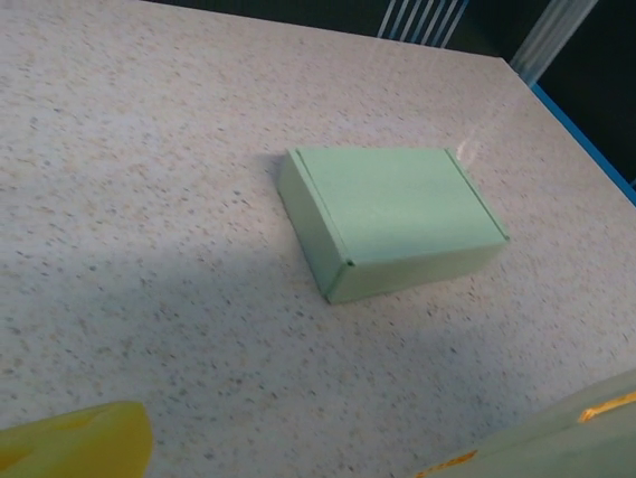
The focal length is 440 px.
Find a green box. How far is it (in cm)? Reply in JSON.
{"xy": [391, 218], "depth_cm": 30.1}
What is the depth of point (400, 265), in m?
0.29
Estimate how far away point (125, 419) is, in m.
0.09
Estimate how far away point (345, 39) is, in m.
0.52
